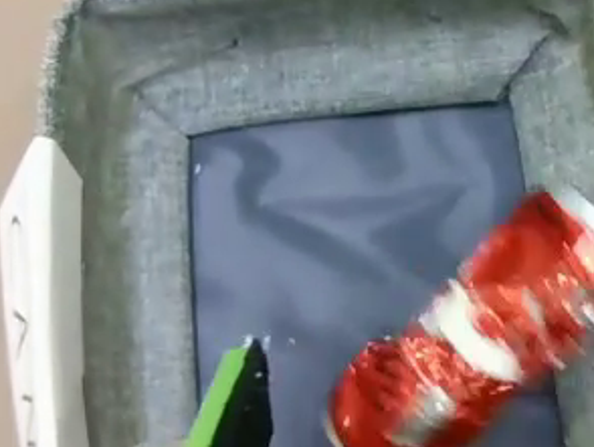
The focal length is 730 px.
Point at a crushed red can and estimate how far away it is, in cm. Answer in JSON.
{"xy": [560, 267], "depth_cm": 23.8}
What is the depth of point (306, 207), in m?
0.336
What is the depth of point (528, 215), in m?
0.250
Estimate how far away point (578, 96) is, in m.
0.322
